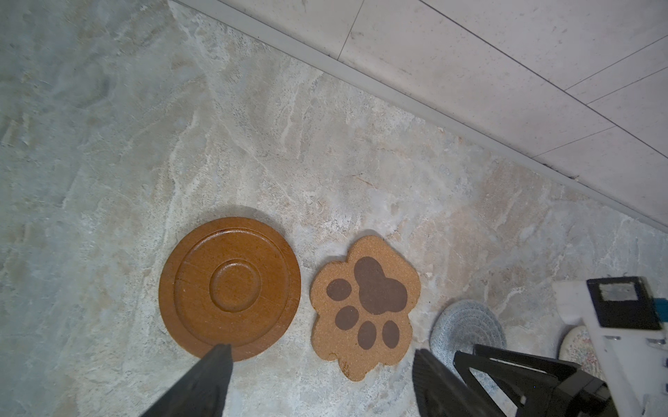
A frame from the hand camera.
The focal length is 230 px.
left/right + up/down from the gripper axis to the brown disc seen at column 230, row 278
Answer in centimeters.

7.9 cm left, 4.3 cm down

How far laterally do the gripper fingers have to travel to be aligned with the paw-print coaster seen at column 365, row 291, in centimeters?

4.0 cm right

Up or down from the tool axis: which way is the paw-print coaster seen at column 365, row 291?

Down

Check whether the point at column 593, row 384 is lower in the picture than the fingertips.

Yes

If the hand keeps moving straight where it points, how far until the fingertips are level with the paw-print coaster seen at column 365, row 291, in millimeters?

Approx. 114 mm

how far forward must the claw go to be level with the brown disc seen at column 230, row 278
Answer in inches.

Approx. 3.6 in

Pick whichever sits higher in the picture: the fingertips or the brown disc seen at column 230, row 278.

The brown disc seen at column 230, row 278

